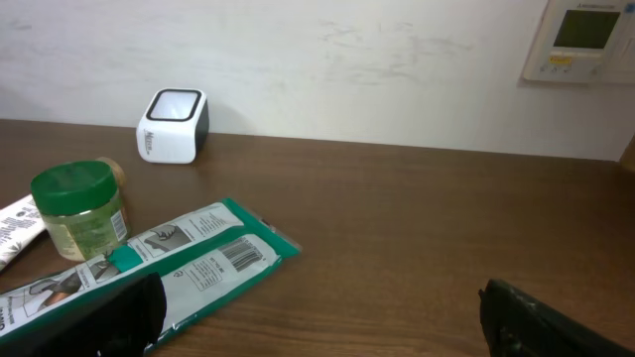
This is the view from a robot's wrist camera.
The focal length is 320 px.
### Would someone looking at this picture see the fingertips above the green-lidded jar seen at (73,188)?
no

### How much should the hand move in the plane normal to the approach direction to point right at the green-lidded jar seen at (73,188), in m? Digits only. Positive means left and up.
(+0.217, -0.057)

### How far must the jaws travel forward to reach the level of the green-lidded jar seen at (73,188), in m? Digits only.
0.183

